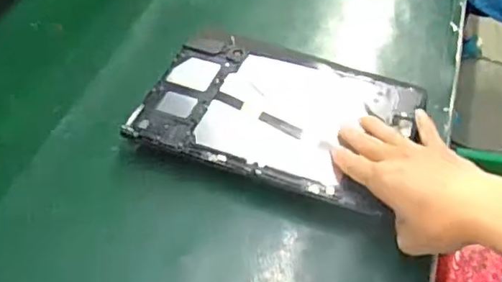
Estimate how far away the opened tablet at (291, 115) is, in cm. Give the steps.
Opposite edges: (120, 128), (384, 208)
Physical size: about 25.5 cm
Apparent size = sqrt((384 - 120)^2 + (208 - 128)^2) = 276 px
Focal length: about 580 px
Distance = focal length * physical size / apparent size = 580 * 25.5 / 276 = 53.6 cm
